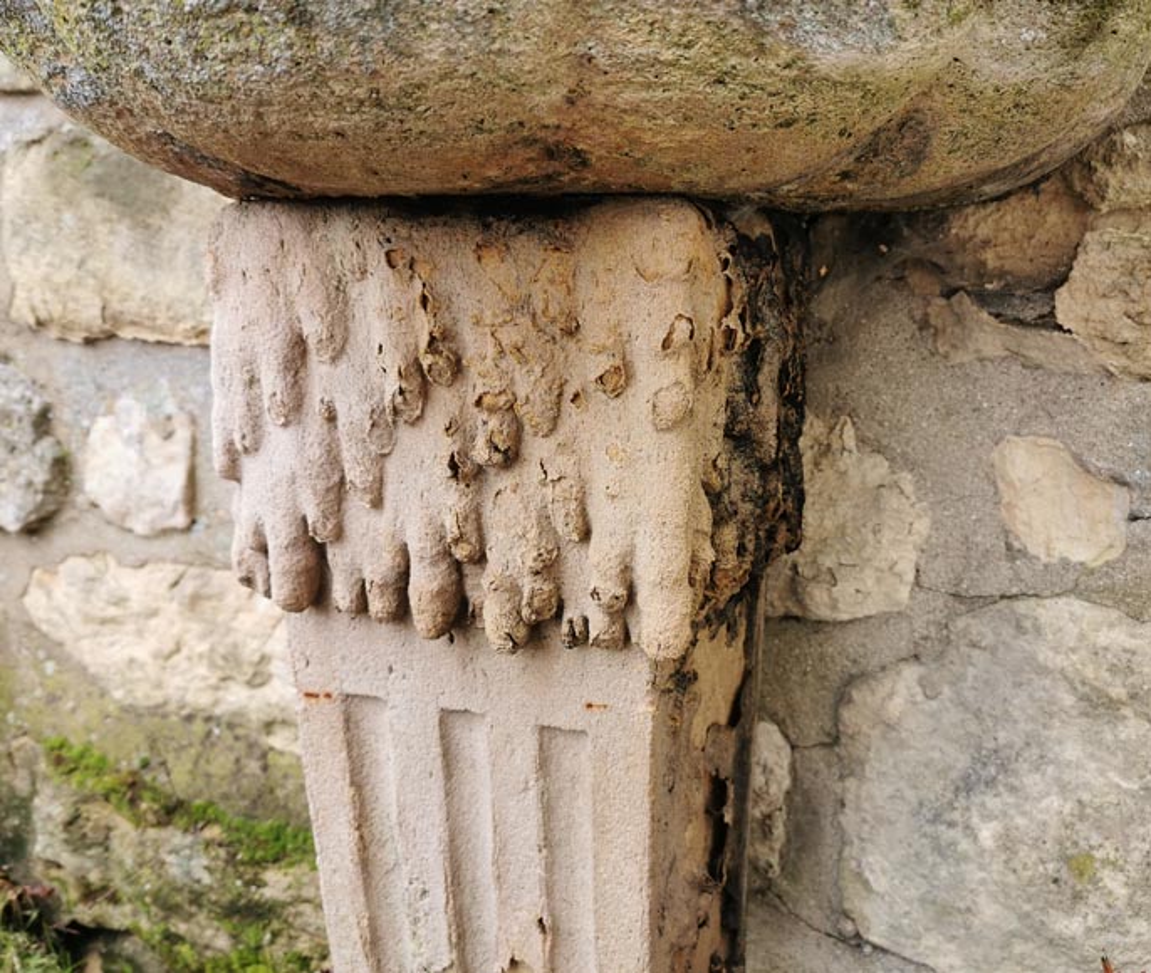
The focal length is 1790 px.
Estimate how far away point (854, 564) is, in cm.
56.4
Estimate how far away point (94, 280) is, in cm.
65.9
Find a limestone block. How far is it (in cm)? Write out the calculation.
Location: (168, 638)
Opposite edges: (31, 581), (292, 695)
Size in the image = sqrt((292 - 31)**2 + (695 - 581)**2) = 285 px
True size ~ 11.0 cm
Depth = focal length * true size / size in the image = 1790 * 11.0 / 285 = 69.1 cm
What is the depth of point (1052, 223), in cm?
51.3
